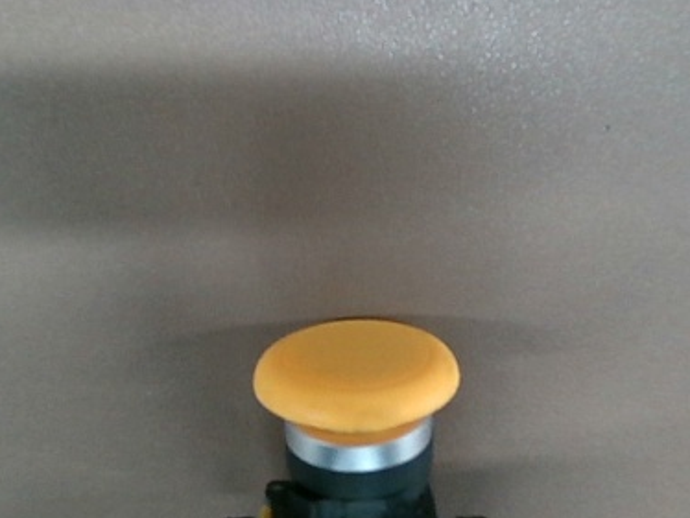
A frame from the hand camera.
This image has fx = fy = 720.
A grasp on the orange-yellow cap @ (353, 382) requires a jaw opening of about 3.7 cm.
